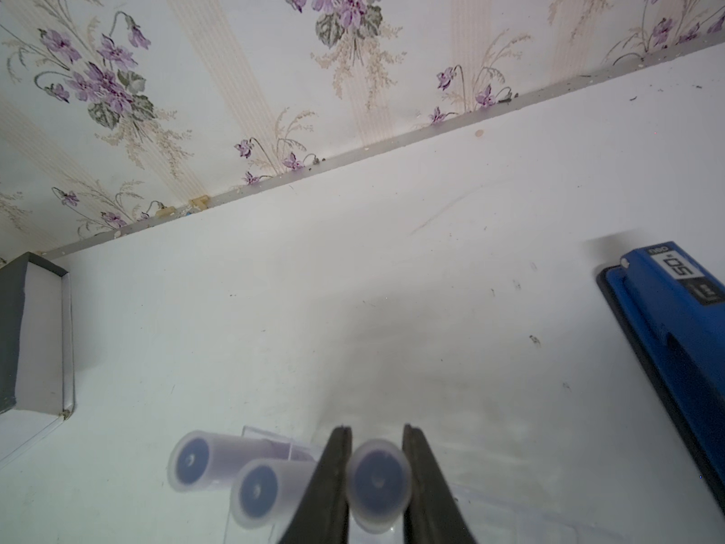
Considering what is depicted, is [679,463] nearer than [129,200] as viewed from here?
Yes

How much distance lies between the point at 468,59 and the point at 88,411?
1.503ft

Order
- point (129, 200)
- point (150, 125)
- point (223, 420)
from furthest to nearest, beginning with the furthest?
point (129, 200) > point (150, 125) > point (223, 420)

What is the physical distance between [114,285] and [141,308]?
55 mm

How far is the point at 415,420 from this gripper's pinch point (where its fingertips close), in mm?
105

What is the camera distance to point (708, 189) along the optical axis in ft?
0.703

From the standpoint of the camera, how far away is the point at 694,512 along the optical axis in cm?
14.0

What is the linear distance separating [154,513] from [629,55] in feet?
1.913

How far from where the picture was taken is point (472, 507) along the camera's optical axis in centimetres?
16.2

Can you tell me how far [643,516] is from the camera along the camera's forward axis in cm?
14.4

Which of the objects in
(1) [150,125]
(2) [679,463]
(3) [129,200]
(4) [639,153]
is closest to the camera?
(2) [679,463]

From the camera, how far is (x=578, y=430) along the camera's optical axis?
0.166m

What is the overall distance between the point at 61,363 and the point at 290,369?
22.2 centimetres

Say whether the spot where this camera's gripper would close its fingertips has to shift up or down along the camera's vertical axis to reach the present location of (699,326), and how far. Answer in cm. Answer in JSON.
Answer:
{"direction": "up", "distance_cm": 2.6}

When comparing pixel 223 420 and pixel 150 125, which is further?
pixel 150 125

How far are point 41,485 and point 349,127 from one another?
1.282ft

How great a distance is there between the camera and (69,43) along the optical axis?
0.263 m

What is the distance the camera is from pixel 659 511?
143 mm

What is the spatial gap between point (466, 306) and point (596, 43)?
1.048 ft

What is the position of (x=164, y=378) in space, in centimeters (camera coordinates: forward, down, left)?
(25.1, 8.0, 15.9)

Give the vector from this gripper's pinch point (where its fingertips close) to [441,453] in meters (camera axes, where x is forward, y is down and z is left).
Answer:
(0.082, 0.049, -0.043)

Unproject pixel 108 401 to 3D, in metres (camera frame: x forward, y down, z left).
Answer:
(0.254, 0.098, 0.205)

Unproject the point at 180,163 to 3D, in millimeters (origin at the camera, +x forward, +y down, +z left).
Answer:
(353, -115, 207)

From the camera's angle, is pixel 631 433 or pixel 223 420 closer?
pixel 631 433

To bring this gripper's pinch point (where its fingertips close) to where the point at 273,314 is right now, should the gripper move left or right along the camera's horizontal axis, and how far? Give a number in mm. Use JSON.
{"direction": "left", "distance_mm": 77}

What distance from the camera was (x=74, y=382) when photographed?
272mm

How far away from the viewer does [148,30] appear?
26.3 centimetres
